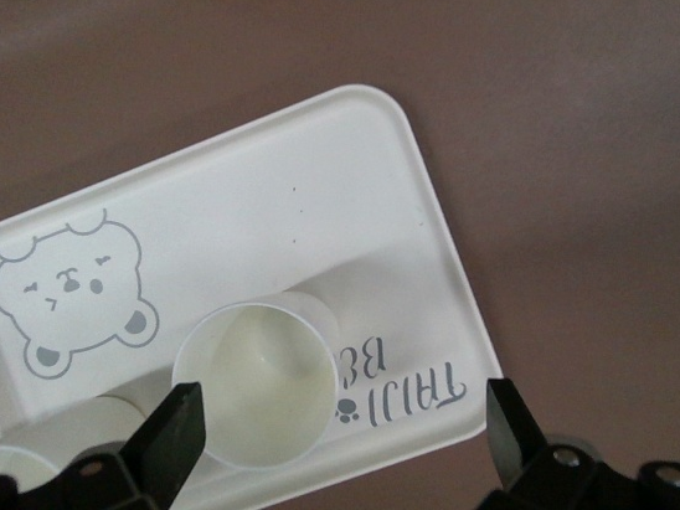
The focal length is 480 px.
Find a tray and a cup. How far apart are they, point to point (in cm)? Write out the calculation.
Tray: pixel (288, 200), depth ~ 29.5 cm
Cup: pixel (256, 380), depth ~ 28.2 cm
Offset across the image ~ 10.8 cm
Depth offset = 29.5 - 28.2 = 1.3 cm
Total distance = sqrt(offset across the image**2 + depth offset**2) = sqrt(10.8**2 + 1.3**2) = 10.9 cm
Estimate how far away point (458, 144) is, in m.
0.29
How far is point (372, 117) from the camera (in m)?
0.29
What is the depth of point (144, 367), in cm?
30.3
